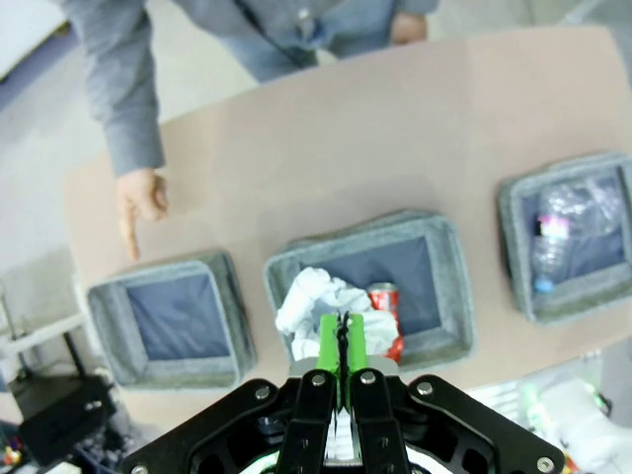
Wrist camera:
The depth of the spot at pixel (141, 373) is 656 millimetres.
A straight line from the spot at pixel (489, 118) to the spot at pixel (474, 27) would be 1139 millimetres long.
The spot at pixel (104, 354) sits 592 millimetres from the camera.
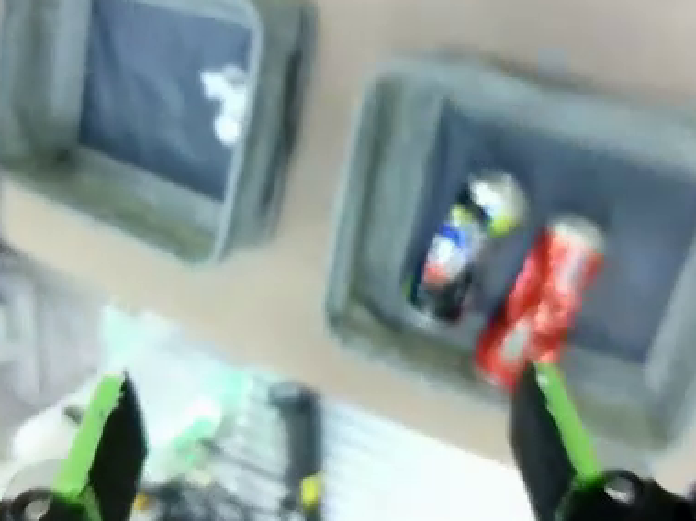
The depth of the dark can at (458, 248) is 473 millimetres.
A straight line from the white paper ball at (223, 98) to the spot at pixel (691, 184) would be 383 millimetres long.
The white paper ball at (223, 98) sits 562 millimetres from the camera.
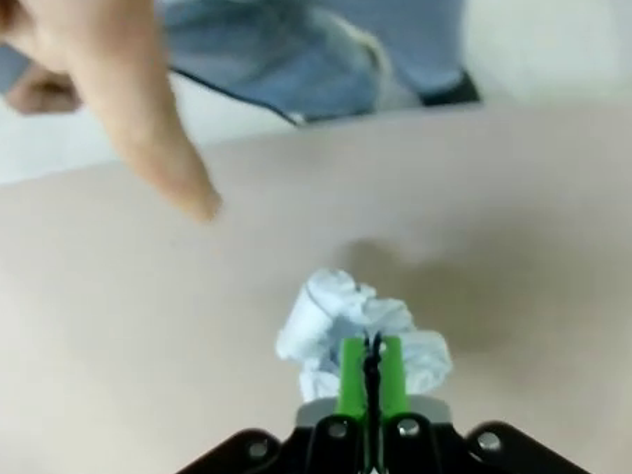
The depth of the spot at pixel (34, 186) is 262 millimetres.
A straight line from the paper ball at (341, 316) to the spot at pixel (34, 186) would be 202 millimetres long.
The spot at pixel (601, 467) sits 196 millimetres from the camera.
